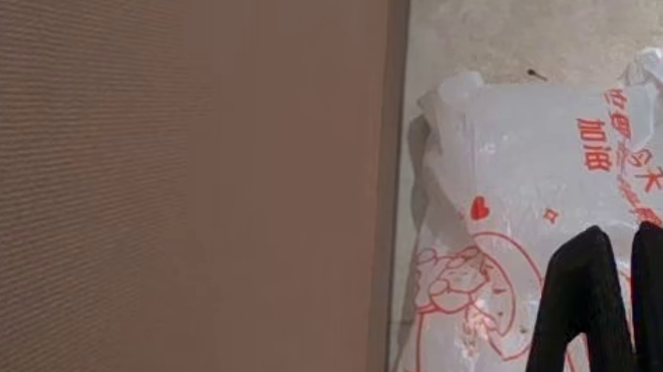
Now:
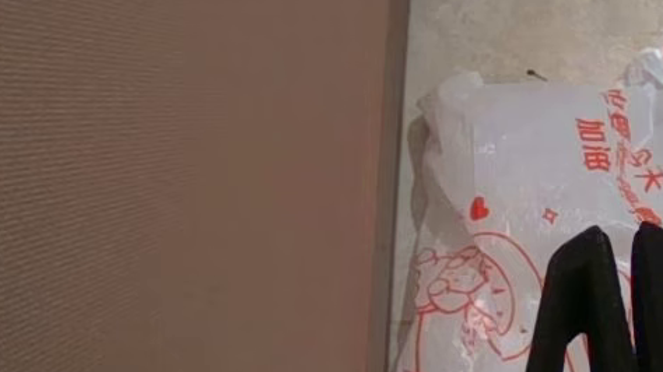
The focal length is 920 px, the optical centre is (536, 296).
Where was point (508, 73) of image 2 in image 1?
[508, 73]
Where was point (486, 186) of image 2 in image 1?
[486, 186]
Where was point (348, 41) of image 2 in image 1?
[349, 40]
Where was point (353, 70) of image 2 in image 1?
[353, 70]
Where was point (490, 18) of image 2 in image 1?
[490, 18]
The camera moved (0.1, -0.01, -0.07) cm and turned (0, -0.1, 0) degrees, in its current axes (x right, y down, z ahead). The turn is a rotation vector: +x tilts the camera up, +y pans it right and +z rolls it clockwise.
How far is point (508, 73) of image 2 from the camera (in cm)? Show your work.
In image 1: (508, 73)
Lens distortion: small
Corrected for the turn = (508, 73) rotated by (0, 0.1, 0) degrees = (510, 73)
Parallax in x = 510 - 508 = 2 px, too small to triangulate
Depth ≈ 80.8 cm
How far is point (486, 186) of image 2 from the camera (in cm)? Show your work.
In image 1: (486, 186)
Lens distortion: small
Corrected for the turn = (486, 186) rotated by (0, 0.1, 0) degrees = (488, 186)
Parallax in x = 488 - 486 = 2 px, too small to triangulate
Depth ≈ 62.7 cm
